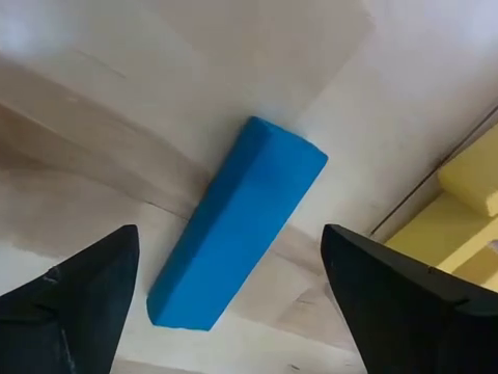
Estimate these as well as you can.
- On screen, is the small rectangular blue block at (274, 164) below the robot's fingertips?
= No.
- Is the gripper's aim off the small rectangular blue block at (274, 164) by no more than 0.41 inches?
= No.
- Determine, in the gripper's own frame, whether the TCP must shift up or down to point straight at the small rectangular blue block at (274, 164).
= Up.
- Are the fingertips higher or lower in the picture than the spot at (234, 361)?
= Higher.
